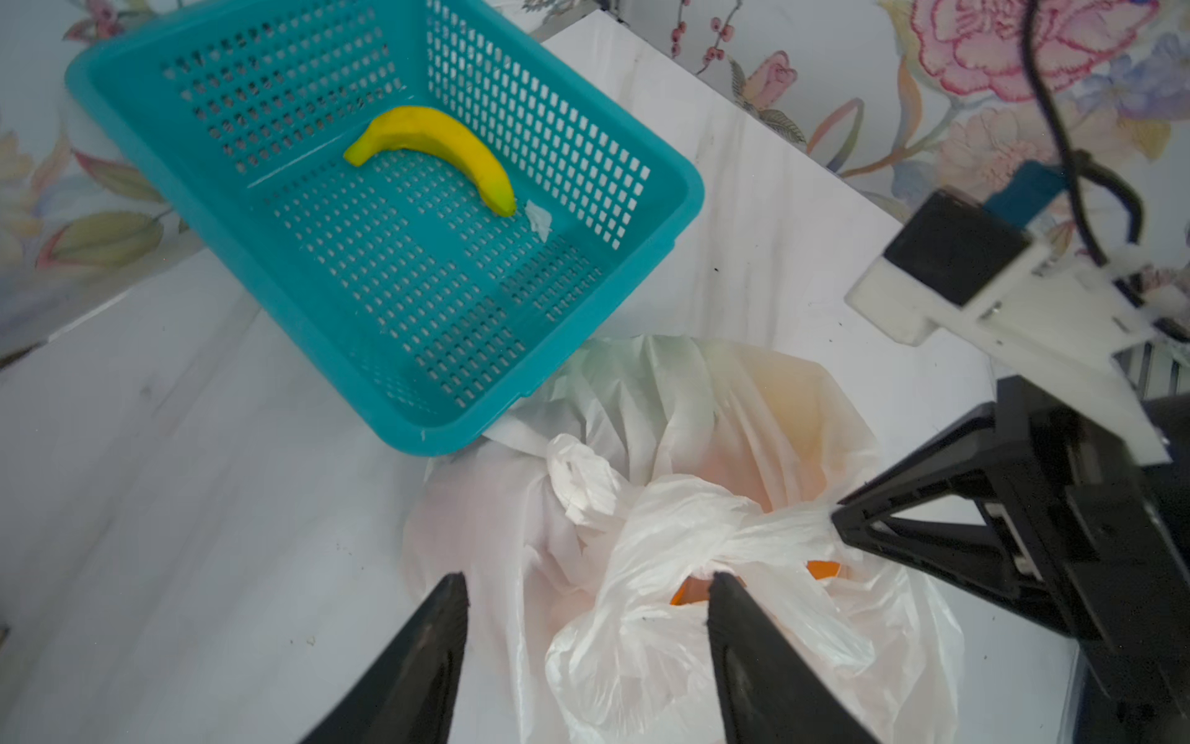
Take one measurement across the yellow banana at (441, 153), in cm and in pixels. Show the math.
Physical span ≈ 13.4 cm
Opposite edges: (367, 128), (507, 176)
Apparent span = √((507 − 367)² + (176 − 128)²) = 148 px
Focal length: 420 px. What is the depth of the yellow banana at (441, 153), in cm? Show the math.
Depth = focal length × physical span ÷ apparent span = 420 × 13.4 ÷ 148 = 38.0 cm
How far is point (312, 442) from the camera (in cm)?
29.5
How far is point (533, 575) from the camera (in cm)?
19.8
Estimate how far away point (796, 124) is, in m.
0.540
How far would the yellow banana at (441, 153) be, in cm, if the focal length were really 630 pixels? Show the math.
Depth = focal length × physical span ÷ apparent span = 630 × 13.4 ÷ 148 = 57.0 cm
